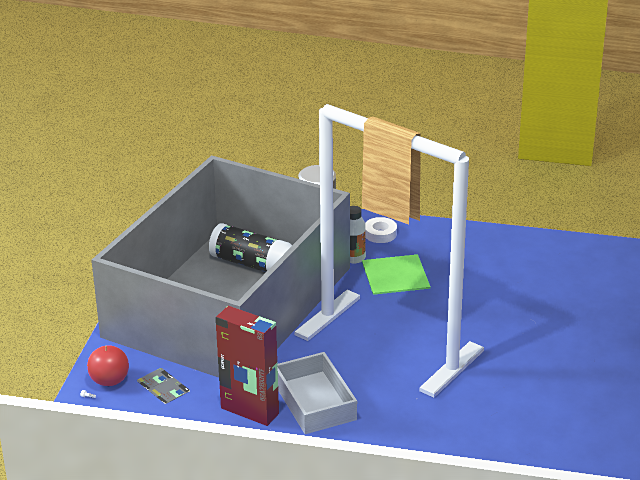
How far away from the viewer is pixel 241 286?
9.561 feet

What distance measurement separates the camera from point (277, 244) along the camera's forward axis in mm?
2913

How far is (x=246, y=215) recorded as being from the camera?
9.878 ft

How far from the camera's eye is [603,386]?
8.730 feet

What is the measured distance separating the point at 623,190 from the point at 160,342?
7.298ft

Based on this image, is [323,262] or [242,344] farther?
[323,262]

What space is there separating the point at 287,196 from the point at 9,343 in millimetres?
1338

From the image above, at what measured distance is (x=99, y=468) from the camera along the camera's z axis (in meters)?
2.44

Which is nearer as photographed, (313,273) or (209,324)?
(209,324)

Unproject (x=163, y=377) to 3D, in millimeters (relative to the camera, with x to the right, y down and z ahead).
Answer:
(-272, 239, 2693)

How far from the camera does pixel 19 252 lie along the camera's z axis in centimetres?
434.3

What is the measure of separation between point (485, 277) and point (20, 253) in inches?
71.48

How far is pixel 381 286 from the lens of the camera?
2.91 m

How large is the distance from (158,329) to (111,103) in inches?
96.97

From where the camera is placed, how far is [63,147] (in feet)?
15.83

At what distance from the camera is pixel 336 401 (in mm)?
2631

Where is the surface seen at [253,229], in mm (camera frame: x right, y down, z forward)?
(-130, -20, 3021)

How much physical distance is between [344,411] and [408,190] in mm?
381

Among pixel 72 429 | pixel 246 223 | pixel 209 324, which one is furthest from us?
pixel 246 223

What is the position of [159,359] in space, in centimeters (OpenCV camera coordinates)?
(-28.3, 21.1, 273.7)

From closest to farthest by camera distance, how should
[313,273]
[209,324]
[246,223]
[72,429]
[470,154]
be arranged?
[72,429], [209,324], [313,273], [246,223], [470,154]

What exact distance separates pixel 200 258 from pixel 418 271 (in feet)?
1.38
